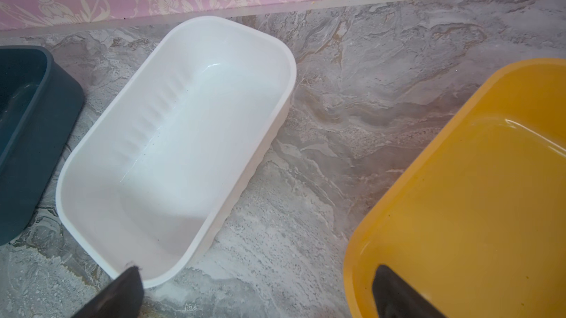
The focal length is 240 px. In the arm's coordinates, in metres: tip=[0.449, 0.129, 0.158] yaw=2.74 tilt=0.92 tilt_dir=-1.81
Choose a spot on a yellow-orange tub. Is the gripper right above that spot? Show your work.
Yellow-orange tub: pixel (477, 225)
Going straight down, the gripper lands at: (283, 269)
Error right in the image ≈ 0.165 m
Error up in the image ≈ 0.030 m
Image right, in the arm's axes = (cos(yaw), sin(yaw)) = (cos(2.74), sin(2.74)) = (-0.920, 0.391)
Image up, in the arm's axes = (-sin(yaw), cos(yaw)) = (-0.391, -0.920)
Move = error right * image right + error up * image up = 0.165 * (-0.920, 0.391) + 0.030 * (-0.391, -0.920) = (-0.164, 0.037) m
New position = tip + move = (0.449, 0.129) + (-0.164, 0.037) = (0.285, 0.166) m
Distance to move = sqrt((-0.164)^2 + 0.037^2) = 0.168 m
Lined up (within 0.02 m)? 0.168 >= 0.02, so no
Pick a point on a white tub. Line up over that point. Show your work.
White tub: pixel (157, 173)
Going straight down, the gripper lands at: (283, 269)
Error right in the image ≈ -0.145 m
Error up in the image ≈ 0.095 m
Image right, in the arm's axes = (cos(yaw), sin(yaw)) = (cos(2.74), sin(2.74)) = (-0.920, 0.391)
Image up, in the arm's axes = (-sin(yaw), cos(yaw)) = (-0.391, -0.920)
Move = error right * image right + error up * image up = -0.145 * (-0.920, 0.391) + 0.095 * (-0.391, -0.920) = (0.096, -0.144) m
New position = tip + move = (0.449, 0.129) + (0.096, -0.144) = (0.545, -0.015) m
Distance to move = sqrt(0.096^2 + (-0.144)^2) = 0.173 m
Lined up before moving (within 0.02 m)? 0.173 >= 0.02, so no
